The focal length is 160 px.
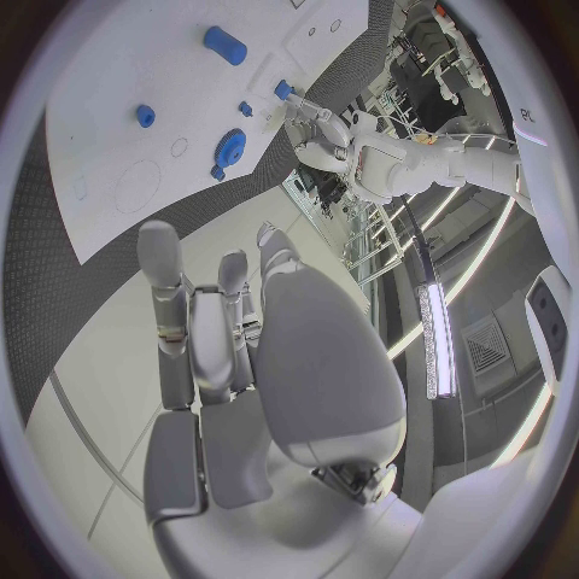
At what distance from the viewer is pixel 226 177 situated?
0.31 meters

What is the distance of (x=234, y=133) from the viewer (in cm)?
20.6

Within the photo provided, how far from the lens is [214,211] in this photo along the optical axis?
15.75 inches

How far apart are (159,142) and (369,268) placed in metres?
2.87

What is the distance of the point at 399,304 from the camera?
196.4cm

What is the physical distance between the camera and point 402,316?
184.8 cm

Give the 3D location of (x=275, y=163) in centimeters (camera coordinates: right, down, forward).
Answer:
(-2.9, -34.6, 49.6)

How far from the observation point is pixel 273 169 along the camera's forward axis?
1.713 feet

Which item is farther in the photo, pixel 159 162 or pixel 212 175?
pixel 212 175

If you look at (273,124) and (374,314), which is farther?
(374,314)

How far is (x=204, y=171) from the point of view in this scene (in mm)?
232

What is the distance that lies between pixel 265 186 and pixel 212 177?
0.40 m

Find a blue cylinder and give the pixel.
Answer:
(224, 45)

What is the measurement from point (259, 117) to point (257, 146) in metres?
0.08

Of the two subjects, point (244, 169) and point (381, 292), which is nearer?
point (244, 169)

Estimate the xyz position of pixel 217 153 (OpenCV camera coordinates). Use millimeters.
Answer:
(-106, -173, 213)

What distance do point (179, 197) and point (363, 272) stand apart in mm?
2597

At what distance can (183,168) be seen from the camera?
18.5 cm
